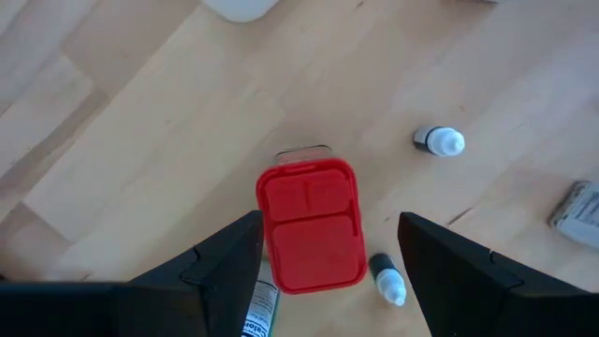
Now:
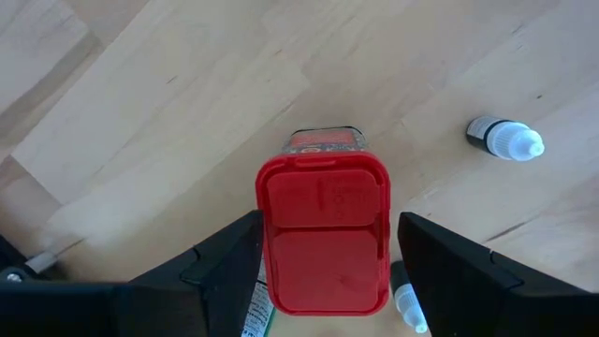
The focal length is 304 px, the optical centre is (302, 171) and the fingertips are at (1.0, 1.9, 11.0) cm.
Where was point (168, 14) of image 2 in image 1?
[165, 68]
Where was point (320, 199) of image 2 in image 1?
[306, 195]
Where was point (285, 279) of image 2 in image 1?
[285, 262]
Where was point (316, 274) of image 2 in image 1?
[309, 255]
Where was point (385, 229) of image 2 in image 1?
[356, 213]
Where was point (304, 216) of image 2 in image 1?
[295, 210]
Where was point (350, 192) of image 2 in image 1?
[328, 187]
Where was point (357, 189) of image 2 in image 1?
[333, 184]
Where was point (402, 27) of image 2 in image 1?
[353, 64]
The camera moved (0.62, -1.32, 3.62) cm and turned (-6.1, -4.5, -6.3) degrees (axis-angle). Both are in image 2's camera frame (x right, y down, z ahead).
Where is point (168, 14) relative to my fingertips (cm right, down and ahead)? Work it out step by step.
Same point in image 1: (165, 68)
Lens distortion: small
With the camera's turn undone = (165, 68) rotated by (6.1, 4.5, 6.3) degrees = (201, 21)
Parallax in x = 201 - 168 = 33 px
Pixels from centre = 201 - 302 = -101 px
Depth = (focal length * move right - pixels from centre * move ahead) / parallax = (304 * 0.62 - (-101) * 3.62) / 33 = (188.48 - (-365.62)) / 33 = 554.1 / 33 = 16.8 cm
Right of the camera ~ -7.5 cm
Down from the camera ~ -8.8 cm
Offset = (right, down, depth) - fingertips = (-7.5, -8.8, 16.8) - (1.0, 1.9, 11.0) = (-8.5, -10.7, 5.8) cm
Between the fingers? no
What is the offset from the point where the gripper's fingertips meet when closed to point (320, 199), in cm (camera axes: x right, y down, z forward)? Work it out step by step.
Same point in image 1: (306, 195)
Lens distortion: small
With the camera's turn undone = (306, 195) rotated by (6.1, 4.5, 6.3) degrees = (329, 164)
Parallax in y = 164 - 199 = -35 px
Pixels from centre = 164 - 171 = -7 px
Depth = (focal length * move down - pixels from centre * move ahead) / parallax = (304 * (-1.32) - (-7) * 3.62) / (-35) = (-401.28 - (-25.34)) / (-35) = -375.94 / (-35) = 10.7 cm
Right of the camera = (x - centre x) * depth / focal length = (320 - 302) * 10.7 / 304 = 0.6 cm
Down from the camera = (y - centre y) * depth / focal length = (199 - 171) * 10.7 / 304 = 1.0 cm
Offset = (right, down, depth) - fingertips = (0.6, 1.0, 10.7) - (1.0, 1.9, 11.0) = (-0.4, -0.9, -0.3) cm
Between the fingers? yes
